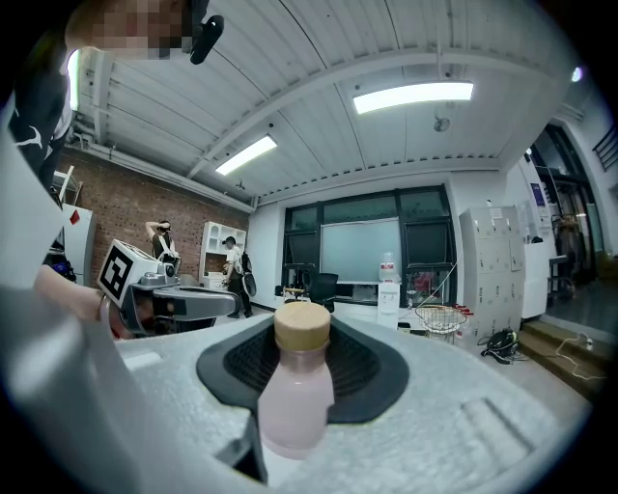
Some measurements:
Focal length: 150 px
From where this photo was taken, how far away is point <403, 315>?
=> ~1.945 m
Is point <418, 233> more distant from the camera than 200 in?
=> no
